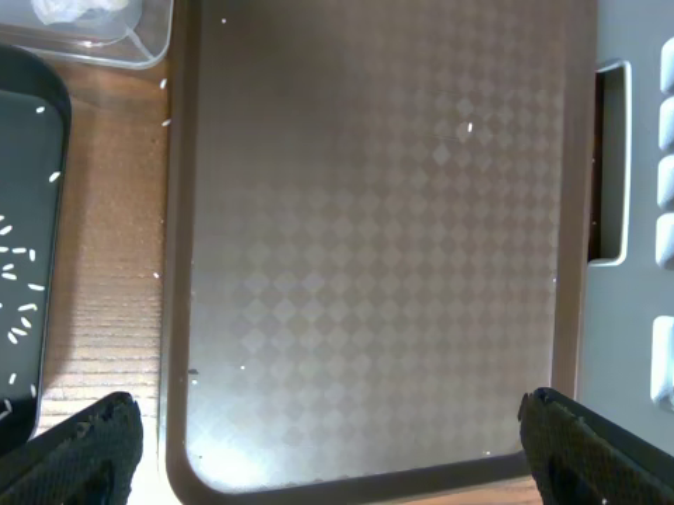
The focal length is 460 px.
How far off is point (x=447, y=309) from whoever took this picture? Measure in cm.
approximately 32.0 cm
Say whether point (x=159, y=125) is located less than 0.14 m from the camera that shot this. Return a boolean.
false
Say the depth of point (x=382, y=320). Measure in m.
approximately 0.302 m
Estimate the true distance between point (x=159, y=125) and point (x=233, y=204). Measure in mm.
approximately 59 mm
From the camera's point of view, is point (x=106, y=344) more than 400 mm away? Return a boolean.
false
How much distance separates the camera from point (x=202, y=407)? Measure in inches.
approximately 10.3 in
